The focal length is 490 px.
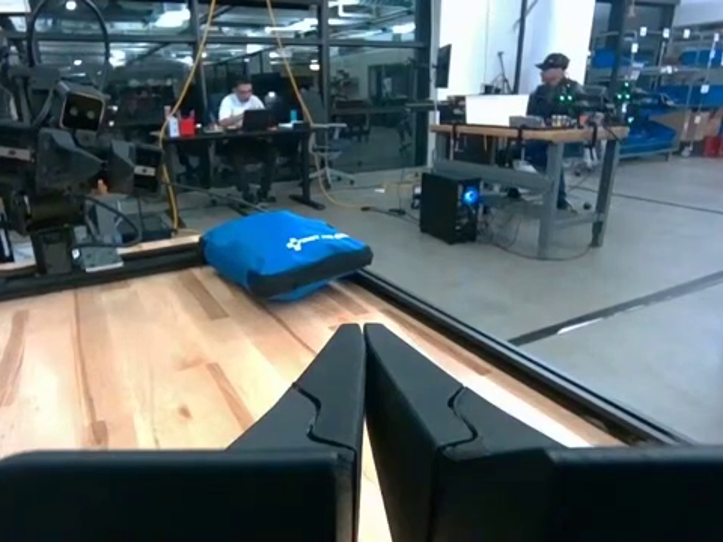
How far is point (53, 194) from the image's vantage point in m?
0.609

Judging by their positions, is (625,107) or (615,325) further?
(625,107)

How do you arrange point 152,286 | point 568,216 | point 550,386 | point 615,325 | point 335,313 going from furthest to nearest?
point 568,216 → point 615,325 → point 152,286 → point 335,313 → point 550,386

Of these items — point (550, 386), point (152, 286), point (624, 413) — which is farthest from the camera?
point (152, 286)

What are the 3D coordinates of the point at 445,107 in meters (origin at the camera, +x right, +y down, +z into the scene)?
(0.674, -1.335, 4.053)

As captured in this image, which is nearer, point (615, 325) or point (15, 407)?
point (15, 407)

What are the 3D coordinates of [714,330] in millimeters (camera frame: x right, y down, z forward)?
(1712, 289, 2496)

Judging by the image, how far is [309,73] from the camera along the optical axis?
5224mm

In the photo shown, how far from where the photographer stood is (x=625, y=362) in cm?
221.9

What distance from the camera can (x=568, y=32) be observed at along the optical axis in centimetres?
468.6

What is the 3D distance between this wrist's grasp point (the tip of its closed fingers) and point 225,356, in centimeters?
41.7

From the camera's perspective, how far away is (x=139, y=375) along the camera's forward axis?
1.503 feet

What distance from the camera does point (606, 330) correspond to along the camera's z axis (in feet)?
8.240

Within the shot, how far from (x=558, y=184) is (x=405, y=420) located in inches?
141.69

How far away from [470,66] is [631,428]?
197.14 inches

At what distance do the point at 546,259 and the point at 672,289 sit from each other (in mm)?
776

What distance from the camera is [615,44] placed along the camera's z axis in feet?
16.857

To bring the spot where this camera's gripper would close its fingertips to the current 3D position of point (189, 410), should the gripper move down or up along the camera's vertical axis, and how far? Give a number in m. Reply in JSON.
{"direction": "down", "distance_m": 0.102}

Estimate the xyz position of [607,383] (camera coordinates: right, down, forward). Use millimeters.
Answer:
(998, 457, 2064)

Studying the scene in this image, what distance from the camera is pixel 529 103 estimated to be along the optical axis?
11.964ft

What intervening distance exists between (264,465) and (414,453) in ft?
0.119

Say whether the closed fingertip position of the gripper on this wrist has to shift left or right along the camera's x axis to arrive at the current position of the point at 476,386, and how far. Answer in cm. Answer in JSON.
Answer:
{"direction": "right", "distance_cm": 10.1}

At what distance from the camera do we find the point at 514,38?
15.736 feet

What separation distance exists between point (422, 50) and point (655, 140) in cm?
295.7

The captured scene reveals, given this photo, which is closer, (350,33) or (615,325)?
(615,325)

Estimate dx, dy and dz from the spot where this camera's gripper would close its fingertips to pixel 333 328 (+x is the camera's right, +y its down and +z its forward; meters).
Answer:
(-0.035, 0.047, 0.447)

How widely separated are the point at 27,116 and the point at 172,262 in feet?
0.922
